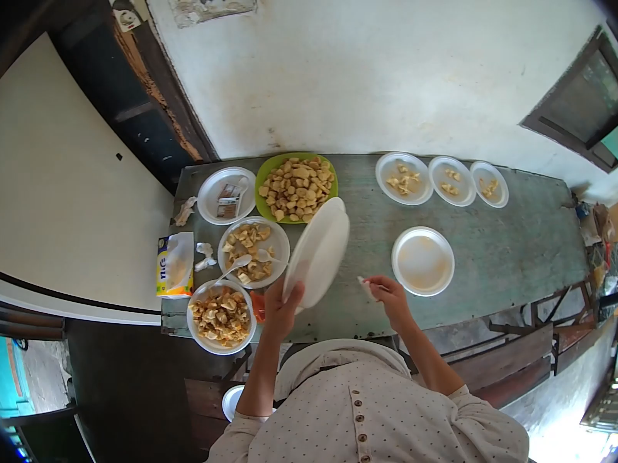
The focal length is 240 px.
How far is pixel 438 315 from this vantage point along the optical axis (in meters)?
0.594

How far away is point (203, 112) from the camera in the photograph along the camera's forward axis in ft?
1.838

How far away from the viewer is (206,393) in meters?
0.703

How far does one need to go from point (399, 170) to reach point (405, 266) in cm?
32.7

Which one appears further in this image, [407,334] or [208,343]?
[208,343]

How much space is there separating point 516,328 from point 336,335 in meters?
1.462

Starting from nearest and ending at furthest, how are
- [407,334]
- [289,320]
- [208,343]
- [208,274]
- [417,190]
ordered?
[289,320], [407,334], [208,343], [208,274], [417,190]

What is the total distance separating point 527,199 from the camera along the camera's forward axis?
0.704 metres

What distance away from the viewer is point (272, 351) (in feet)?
1.081

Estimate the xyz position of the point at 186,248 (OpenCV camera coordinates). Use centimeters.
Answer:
(-34.6, 4.5, 60.9)

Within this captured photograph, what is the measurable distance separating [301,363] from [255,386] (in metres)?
0.128

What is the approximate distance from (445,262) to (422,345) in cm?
36.1

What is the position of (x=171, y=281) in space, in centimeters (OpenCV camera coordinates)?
(-37.9, 13.3, 56.5)

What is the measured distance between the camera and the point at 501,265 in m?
0.626

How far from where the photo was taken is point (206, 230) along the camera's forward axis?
69.3 centimetres

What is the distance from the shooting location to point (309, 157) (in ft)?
2.454

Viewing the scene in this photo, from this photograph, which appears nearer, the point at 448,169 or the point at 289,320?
the point at 289,320

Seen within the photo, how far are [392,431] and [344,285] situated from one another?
460mm

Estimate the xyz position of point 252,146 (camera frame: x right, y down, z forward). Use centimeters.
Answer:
(-18.4, -27.6, 72.2)

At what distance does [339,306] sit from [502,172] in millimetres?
890

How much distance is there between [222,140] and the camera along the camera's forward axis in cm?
68.4

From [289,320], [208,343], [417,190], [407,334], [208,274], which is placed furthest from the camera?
[417,190]

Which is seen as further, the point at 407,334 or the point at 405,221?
the point at 405,221
